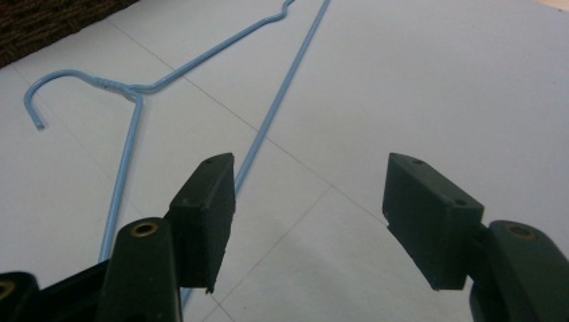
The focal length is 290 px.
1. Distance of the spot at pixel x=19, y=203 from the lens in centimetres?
18.2
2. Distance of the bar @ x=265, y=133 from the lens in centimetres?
20.6
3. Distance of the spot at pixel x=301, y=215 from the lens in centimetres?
17.3
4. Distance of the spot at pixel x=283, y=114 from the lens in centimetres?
21.6
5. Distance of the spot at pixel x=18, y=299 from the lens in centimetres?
4.9
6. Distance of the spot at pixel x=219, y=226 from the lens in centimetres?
7.9
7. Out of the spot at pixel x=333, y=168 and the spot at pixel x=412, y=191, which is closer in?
spot at pixel x=412, y=191
